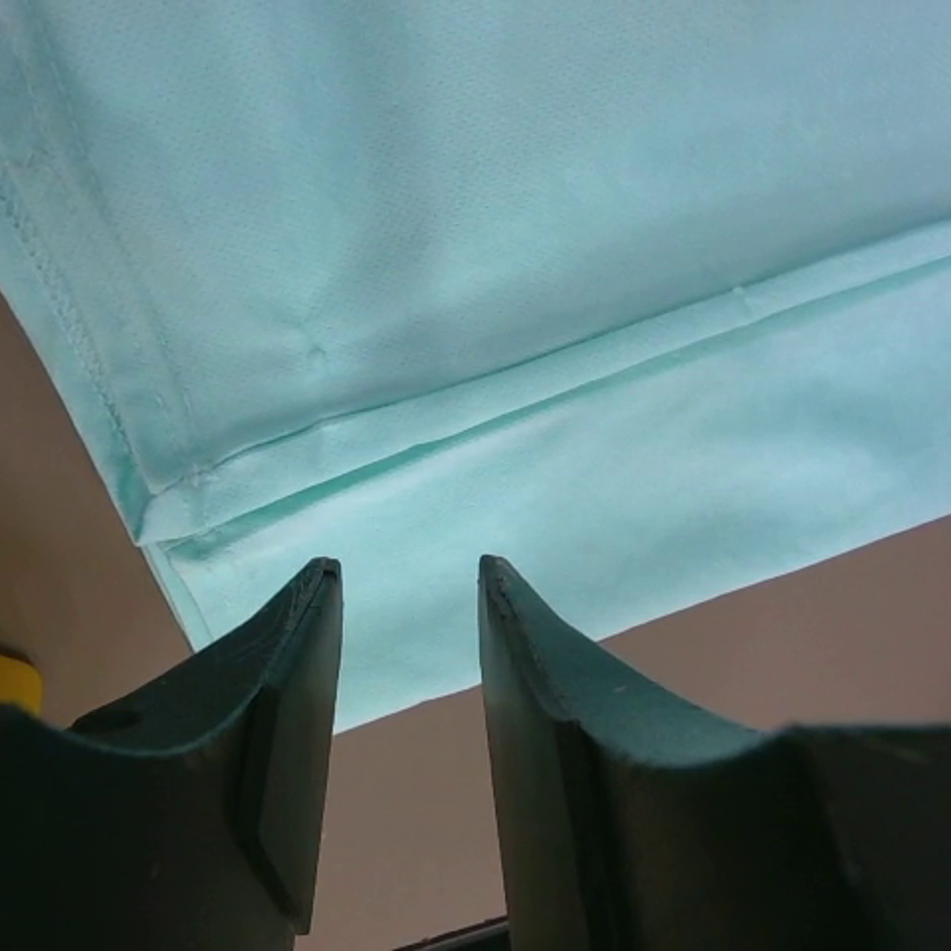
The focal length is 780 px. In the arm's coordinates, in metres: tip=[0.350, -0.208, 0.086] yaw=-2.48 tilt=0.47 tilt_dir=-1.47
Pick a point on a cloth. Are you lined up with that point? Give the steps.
Cloth: pixel (627, 298)
Going straight down, the gripper lands at: (344, 439)
Offset right in the picture ≈ 0.078 m
Offset up in the picture ≈ 0.033 m
Picture right, in the arm's axes = (cos(yaw), sin(yaw)) = (cos(-2.48), sin(-2.48)) = (-0.789, -0.614)
Picture up, in the arm's axes = (-sin(yaw), cos(yaw)) = (0.614, -0.789)
Move = offset right · picture right + offset up · picture up = 0.078 · (-0.789, -0.614) + 0.033 · (0.614, -0.789) = (-0.041, -0.074) m
Target = tip + move = (0.350, -0.208) + (-0.041, -0.074) = (0.309, -0.282) m
Distance to move = √((-0.041)² + (-0.074)²) = 0.085 m
Lined up (within 0.02 m)? 0.085 ≥ 0.02, so no
